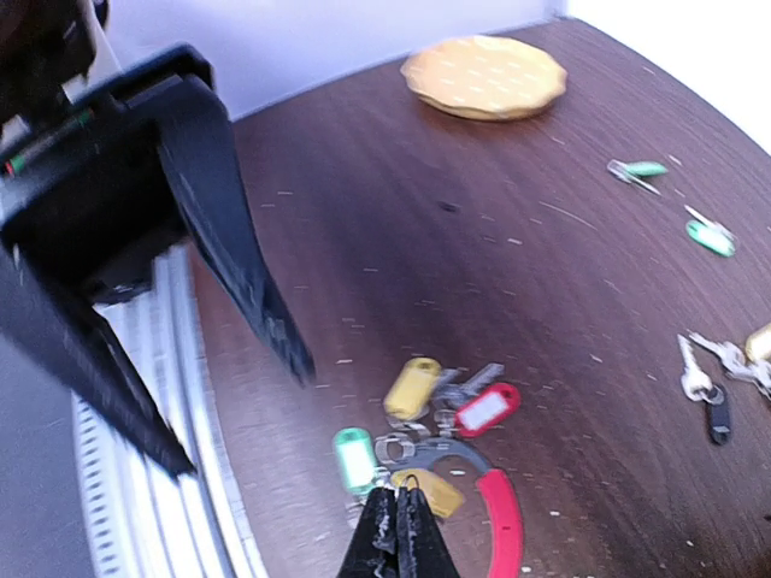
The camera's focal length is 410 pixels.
Query: If the arm must stay on the far side of the yellow-tagged key at (407, 396) from the black-tagged key at (718, 418), which side of the yellow-tagged key at (407, 396) should it be on, right or left?
a) left
b) right
Result: a
Query: After a vertical flip of this frame, where would the black-tagged key at (718, 418) appear: right or left?
a) left
b) right
Result: b
